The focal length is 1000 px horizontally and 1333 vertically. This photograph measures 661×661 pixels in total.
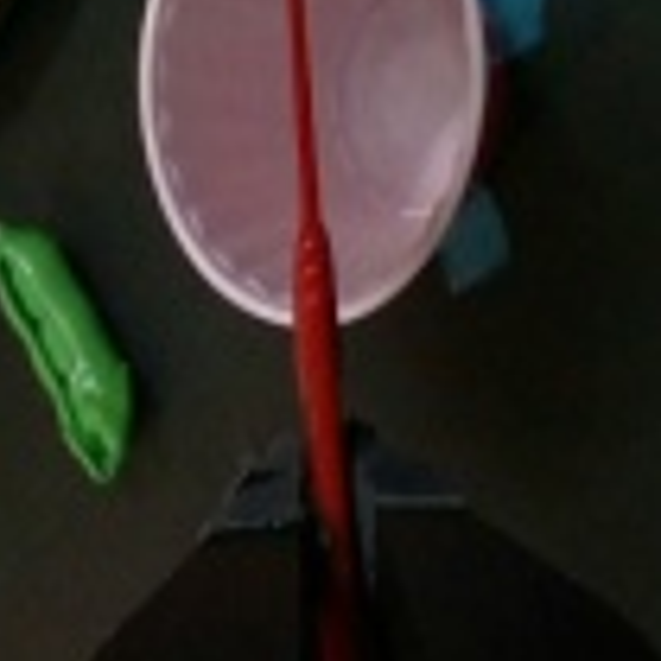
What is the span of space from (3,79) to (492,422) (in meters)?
0.236

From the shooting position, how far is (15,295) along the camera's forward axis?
40.4 cm

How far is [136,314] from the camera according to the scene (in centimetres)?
40.6

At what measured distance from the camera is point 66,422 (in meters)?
0.402

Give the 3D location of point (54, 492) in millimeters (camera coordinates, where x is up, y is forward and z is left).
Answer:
(-55, 440, 124)

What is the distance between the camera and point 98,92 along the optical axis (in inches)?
15.85

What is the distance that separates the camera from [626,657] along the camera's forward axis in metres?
0.084

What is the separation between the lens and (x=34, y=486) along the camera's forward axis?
0.446 m

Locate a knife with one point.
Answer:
(314, 320)

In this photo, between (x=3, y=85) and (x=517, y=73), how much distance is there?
224 millimetres

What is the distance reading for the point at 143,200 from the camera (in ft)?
1.305

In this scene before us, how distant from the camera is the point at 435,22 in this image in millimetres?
313

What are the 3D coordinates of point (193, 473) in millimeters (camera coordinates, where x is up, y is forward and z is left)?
(-44, 403, 56)

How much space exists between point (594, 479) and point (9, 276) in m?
0.236
